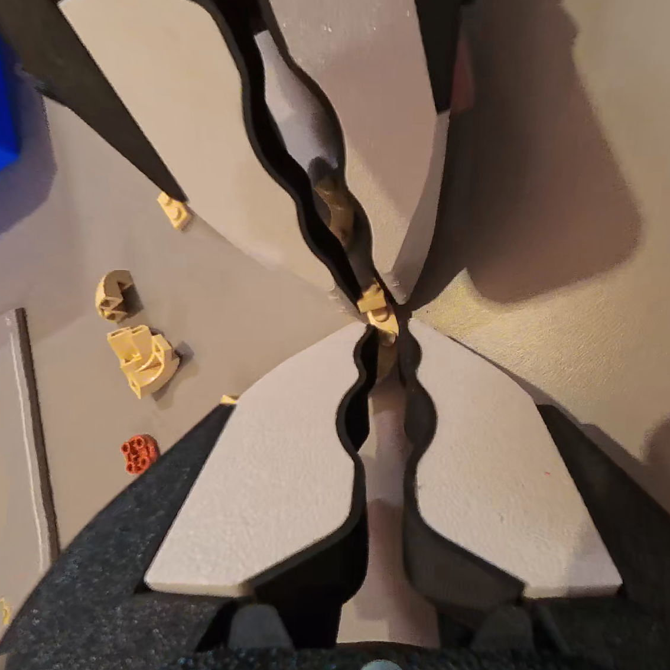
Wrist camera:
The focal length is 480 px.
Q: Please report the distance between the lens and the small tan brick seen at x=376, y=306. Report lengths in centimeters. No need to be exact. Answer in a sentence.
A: The camera is separated from the small tan brick seen at x=376, y=306 by 14 centimeters.
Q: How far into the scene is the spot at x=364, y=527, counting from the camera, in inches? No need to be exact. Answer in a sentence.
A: Looking through the camera, the spot at x=364, y=527 is about 3 inches away.
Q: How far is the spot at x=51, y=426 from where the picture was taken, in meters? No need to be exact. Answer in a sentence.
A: From the lens, the spot at x=51, y=426 is about 0.23 meters away.
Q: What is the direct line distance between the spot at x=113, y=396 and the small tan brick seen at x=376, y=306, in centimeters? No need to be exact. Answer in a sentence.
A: The estimated distance from the small tan brick seen at x=376, y=306 to the spot at x=113, y=396 is 13 centimeters.
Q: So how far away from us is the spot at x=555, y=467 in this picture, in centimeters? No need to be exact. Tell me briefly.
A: The spot at x=555, y=467 is at a depth of 8 centimeters.
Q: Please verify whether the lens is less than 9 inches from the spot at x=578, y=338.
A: Yes
